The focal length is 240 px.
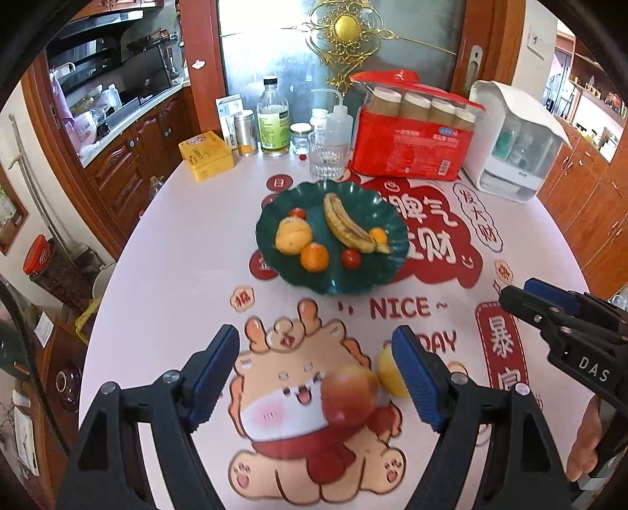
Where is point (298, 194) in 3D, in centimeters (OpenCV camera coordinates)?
(-2.6, -12.8, 41.8)

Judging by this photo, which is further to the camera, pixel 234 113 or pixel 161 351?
pixel 234 113

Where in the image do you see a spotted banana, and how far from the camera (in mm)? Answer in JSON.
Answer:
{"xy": [347, 228], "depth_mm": 343}

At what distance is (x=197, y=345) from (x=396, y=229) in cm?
34.6

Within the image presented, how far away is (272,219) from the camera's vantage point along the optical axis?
38.5 cm

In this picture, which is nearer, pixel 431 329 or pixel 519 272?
pixel 431 329

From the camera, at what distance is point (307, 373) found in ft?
0.88

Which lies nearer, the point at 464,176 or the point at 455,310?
the point at 455,310

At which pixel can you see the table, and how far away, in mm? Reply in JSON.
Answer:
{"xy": [176, 251], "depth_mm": 371}

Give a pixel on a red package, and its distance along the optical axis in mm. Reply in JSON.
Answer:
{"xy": [412, 137], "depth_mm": 402}

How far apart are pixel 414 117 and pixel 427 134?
0.05m

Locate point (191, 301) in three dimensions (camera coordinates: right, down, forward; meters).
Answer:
(-0.176, 0.052, 0.318)

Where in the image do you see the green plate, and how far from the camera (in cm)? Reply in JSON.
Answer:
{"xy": [333, 282], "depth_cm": 32.2}

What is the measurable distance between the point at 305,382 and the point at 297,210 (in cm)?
25.8

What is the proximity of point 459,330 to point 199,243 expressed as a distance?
0.44m

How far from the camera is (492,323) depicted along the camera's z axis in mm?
300

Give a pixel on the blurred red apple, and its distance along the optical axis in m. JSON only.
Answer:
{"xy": [347, 396], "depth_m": 0.200}

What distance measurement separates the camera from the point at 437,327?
0.30 meters

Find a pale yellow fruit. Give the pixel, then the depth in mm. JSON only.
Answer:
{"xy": [293, 235], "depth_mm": 325}

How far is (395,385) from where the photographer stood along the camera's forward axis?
217mm

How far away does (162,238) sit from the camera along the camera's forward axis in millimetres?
388

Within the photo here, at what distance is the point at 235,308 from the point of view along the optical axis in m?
0.32

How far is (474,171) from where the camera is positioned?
1.571ft
